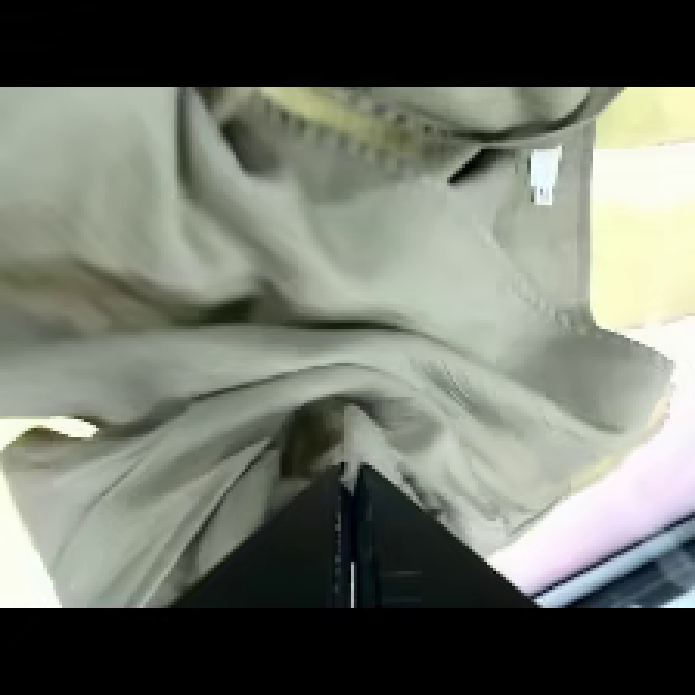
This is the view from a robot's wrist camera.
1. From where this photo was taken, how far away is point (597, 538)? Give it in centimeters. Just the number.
37.1
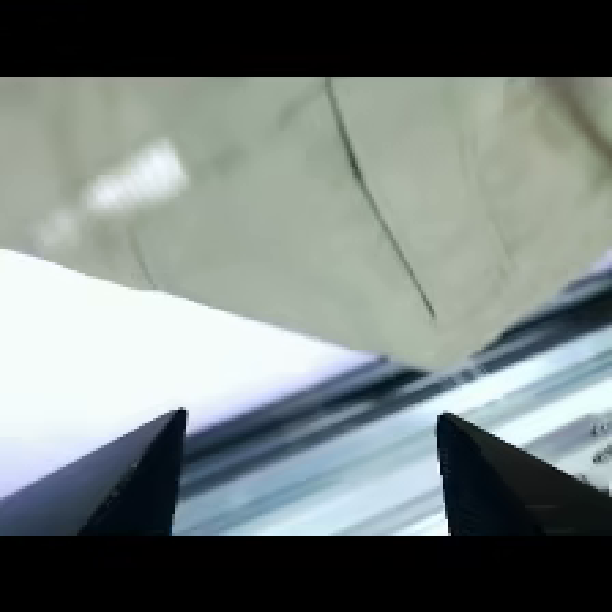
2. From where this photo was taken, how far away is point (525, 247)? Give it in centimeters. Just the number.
36.7
